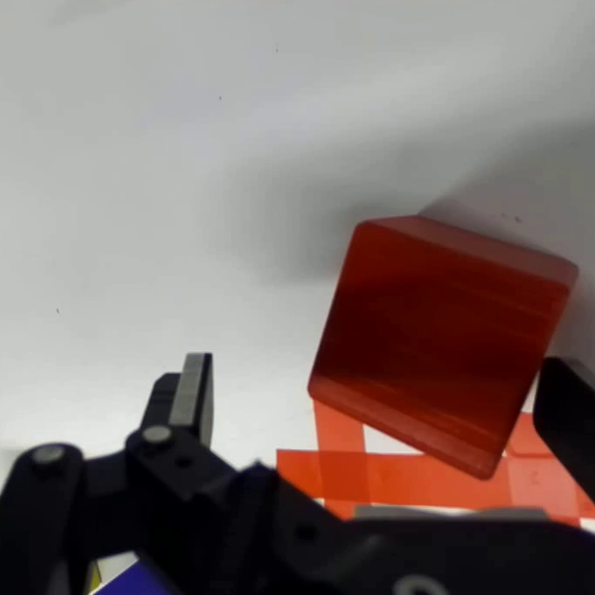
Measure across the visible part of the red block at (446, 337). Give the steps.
Actual size ≈ 5.2 cm
Opposite edges: (336, 291), (535, 374)
Apparent size = √((535 - 336)² + (374 - 291)²) = 216 px
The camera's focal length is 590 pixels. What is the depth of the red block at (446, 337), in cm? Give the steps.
Distance = focal length × actual size / apparent size = 590 × 5.2 / 216 = 14.2 cm
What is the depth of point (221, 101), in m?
0.217
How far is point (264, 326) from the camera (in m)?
0.221
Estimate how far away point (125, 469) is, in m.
0.115
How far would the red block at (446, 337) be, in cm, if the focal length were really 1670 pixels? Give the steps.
Distance = focal length × actual size / apparent size = 1670 × 5.2 / 216 = 40.2 cm
